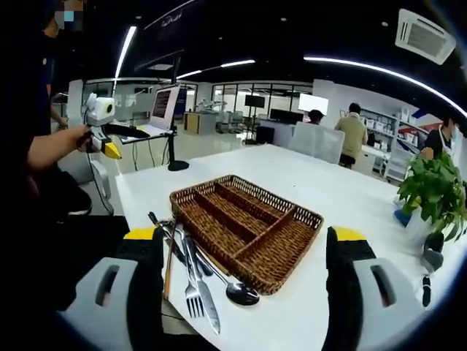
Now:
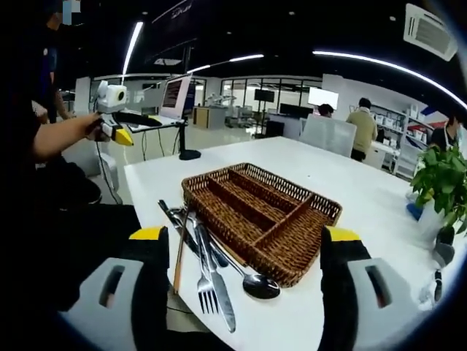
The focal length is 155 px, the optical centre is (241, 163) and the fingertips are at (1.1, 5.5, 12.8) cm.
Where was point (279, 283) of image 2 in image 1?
[259, 291]
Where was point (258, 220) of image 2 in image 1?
[241, 232]
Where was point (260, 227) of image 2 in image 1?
[242, 239]
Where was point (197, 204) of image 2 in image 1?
[184, 217]
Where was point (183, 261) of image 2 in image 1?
[172, 270]
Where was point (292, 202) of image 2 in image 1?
[274, 215]
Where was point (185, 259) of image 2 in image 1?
[174, 269]
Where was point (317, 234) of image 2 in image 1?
[299, 245]
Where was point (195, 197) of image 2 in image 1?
[181, 211]
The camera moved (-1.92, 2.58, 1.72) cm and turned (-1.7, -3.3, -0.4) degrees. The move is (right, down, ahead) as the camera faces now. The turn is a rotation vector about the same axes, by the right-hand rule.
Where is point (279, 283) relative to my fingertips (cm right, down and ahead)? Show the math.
In image 1: (259, 291)
Lens distortion: too large to triangulate
Depth by eye ≈ 18.6 cm
Right of the camera ≈ 6.1 cm
Down from the camera ≈ 19.1 cm
Offset = (right, down, depth) − fingertips = (6.1, 19.1, 18.6) − (1.1, 5.5, 12.8) = (5.0, 13.6, 5.8) cm
Between the fingers? no
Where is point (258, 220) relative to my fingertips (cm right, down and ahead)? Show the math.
In image 1: (241, 232)
Lens distortion: small
Corrected for the turn = (241, 232) rotated by (1.7, 3.3, 0.4) degrees = (249, 227)
Shift in x = 249 − 258 = -9 px, too small to triangulate
Depth by eye ≈ 31.6 cm
Right of the camera ≈ 3.8 cm
Down from the camera ≈ 12.3 cm
Offset = (right, down, depth) − fingertips = (3.8, 12.3, 31.6) − (1.1, 5.5, 12.8) = (2.7, 6.8, 18.8) cm
Between the fingers? no
